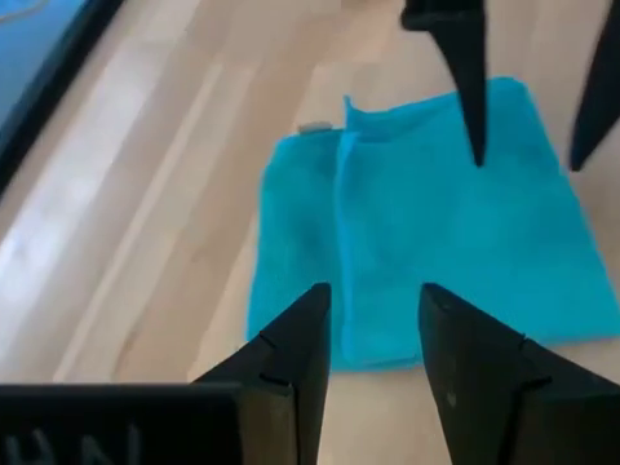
Does the teal towel located at column 390, row 218 appear on the left or right relative to the tool tip? -> right
How far is the teal towel located at column 390, row 218 in front of your fingers, counting only the direction they point in mm? Just the number. -> 114
